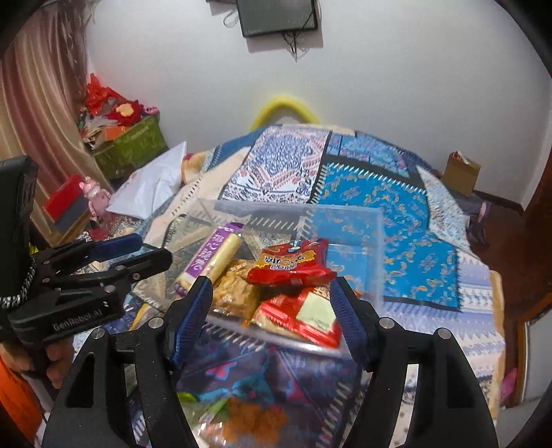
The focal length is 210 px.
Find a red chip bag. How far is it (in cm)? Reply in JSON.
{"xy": [297, 263], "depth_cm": 20.7}
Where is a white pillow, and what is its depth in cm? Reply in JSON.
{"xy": [152, 184], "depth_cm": 76.9}
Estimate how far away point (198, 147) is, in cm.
150.4
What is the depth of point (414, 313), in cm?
20.2
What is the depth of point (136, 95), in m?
1.210
